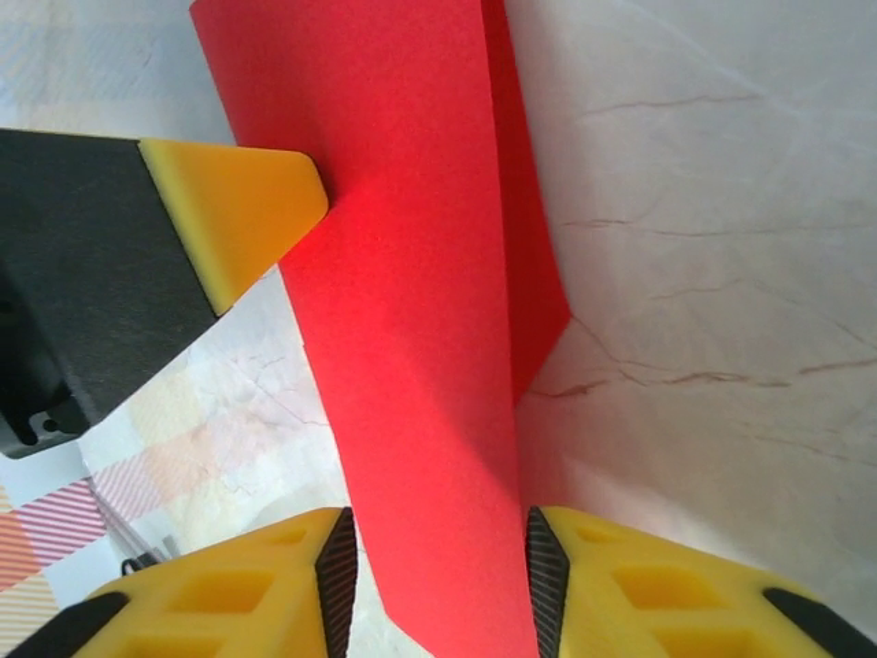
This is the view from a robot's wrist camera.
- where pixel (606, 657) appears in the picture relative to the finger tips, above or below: below
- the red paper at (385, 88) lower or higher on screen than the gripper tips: higher
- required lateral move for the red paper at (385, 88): left
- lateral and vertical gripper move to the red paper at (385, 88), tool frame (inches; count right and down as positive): (-0.4, -2.7)
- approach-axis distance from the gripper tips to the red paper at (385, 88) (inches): 1.8
